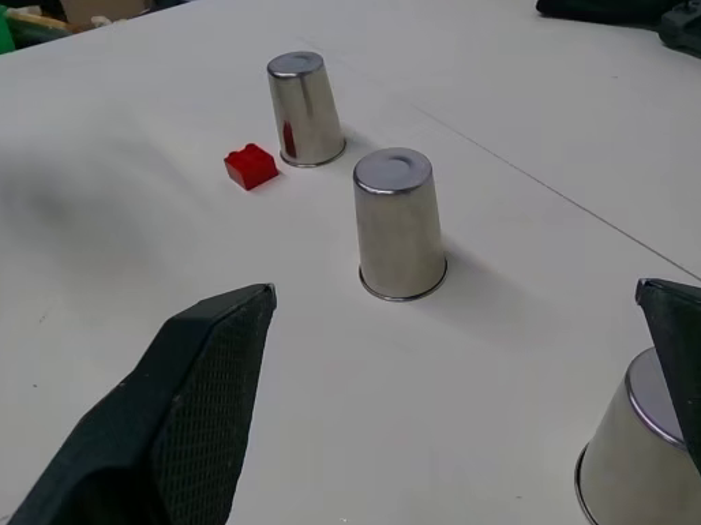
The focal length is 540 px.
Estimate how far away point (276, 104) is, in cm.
40.6
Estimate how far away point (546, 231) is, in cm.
36.1
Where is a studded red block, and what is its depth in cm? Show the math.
Location: (251, 168)
Edge pixels: (229, 176), (271, 155)
Size in pixels = √((271 - 229)² + (176 - 155)²) = 47 px
Actual size ≈ 3.6 cm
Depth = focal length · actual size / size in pixels = 540 · 3.6 / 47 = 41.4 cm
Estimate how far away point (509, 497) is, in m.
0.24
